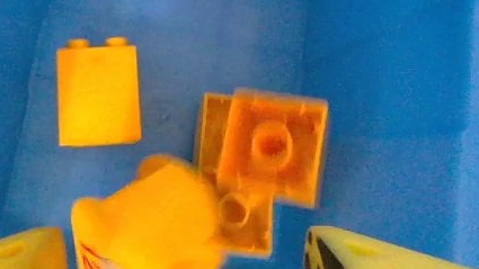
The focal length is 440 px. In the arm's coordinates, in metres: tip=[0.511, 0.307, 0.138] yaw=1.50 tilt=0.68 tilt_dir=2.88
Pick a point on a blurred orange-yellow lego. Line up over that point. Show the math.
Blurred orange-yellow lego: at (149, 252)
Spot straight below the gripper: (167, 233)
Gap right in the image ≈ -0.006 m
Gap up in the image ≈ -0.004 m
Image right, in the arm's axes = (cos(yaw), sin(yaw)) = (cos(1.50), sin(1.50)) = (0.071, 0.997)
Image up, in the arm's axes = (-sin(yaw), cos(yaw)) = (-0.997, 0.071)
Move = gap right × image right + gap up × image up = -0.006 × (0.071, 0.997) + (-0.004) × (-0.997, 0.071) = (0.004, -0.006) m
New position = tip + move = (0.511, 0.307) + (0.004, -0.006) = (0.515, 0.301) m
Length of the move = √(0.004² + (-0.006)²) = 0.007 m
Lined up before the move (within 0.02 m)? 0.007 < 0.02, so yes
